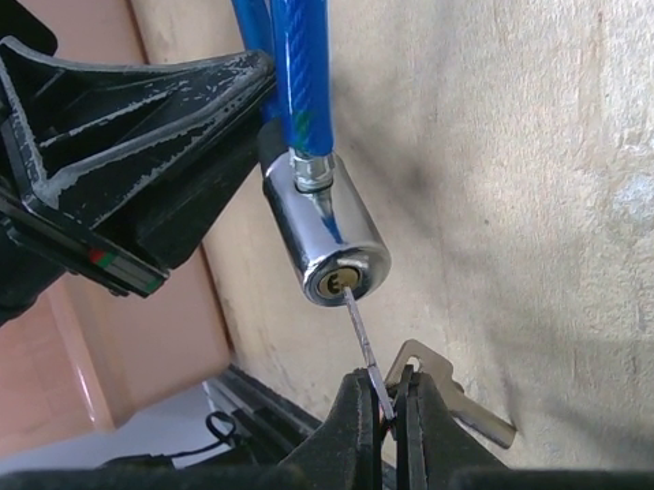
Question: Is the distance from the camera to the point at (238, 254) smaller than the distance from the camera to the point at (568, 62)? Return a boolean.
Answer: False

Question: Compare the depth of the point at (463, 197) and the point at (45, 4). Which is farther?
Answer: point at (45, 4)

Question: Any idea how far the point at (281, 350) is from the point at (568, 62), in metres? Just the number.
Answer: 0.297

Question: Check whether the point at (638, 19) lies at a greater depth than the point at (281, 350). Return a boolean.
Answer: False

